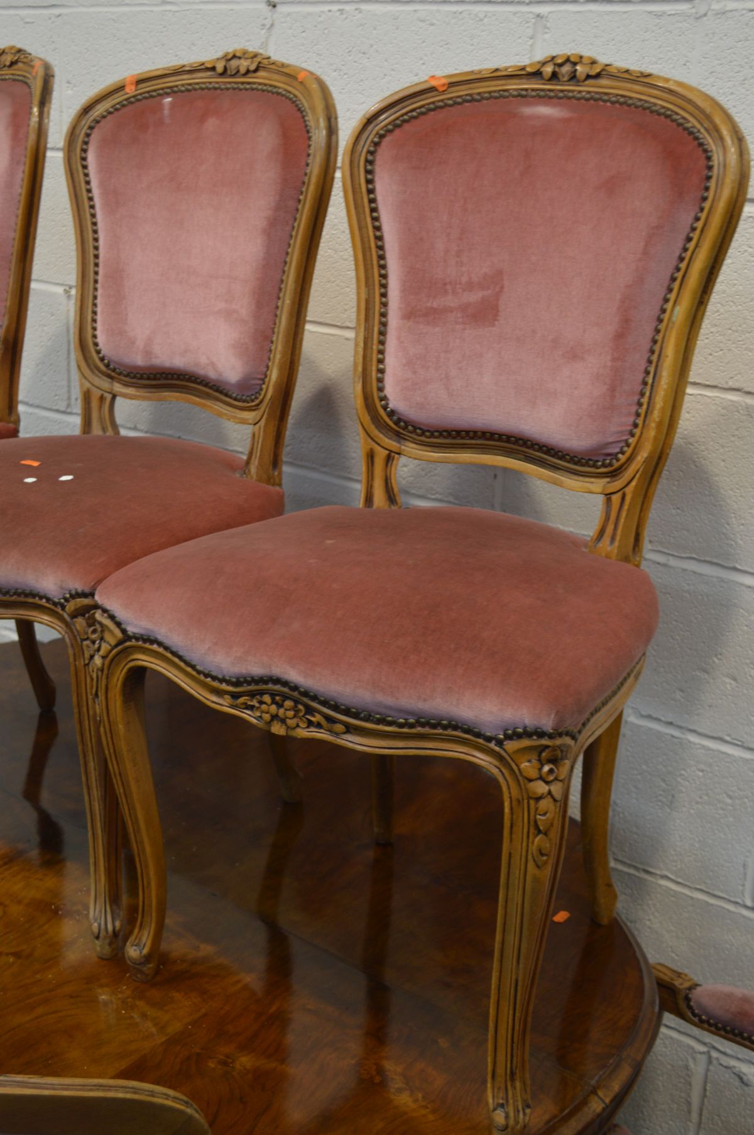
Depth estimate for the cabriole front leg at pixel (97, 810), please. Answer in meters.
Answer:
1.804
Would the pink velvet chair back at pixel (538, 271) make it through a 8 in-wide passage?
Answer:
No
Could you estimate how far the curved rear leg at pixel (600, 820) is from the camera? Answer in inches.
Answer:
73.3
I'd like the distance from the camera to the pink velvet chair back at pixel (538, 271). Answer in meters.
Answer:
1.860
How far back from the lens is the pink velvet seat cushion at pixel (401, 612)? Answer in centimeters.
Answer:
155.9
